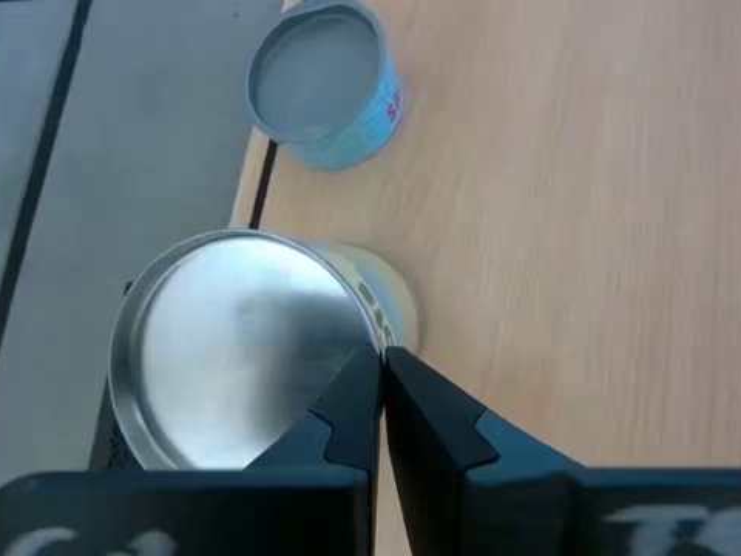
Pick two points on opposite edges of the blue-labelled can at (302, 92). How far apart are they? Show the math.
Physical size ~ 5.9 cm
Opposite edges: (250, 112), (391, 61)
Size in pixels = sqrt((391 - 250)**2 + (112 - 61)**2) = 150 px
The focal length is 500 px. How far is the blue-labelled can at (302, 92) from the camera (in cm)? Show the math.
Depth = focal length * physical size / size in pixels = 500 * 5.9 / 150 = 19.7 cm
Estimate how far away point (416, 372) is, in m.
0.091
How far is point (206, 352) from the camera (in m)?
0.129
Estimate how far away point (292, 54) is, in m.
0.200
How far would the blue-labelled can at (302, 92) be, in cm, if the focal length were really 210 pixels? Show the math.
Depth = focal length * physical size / size in pixels = 210 * 5.9 / 150 = 8.3 cm
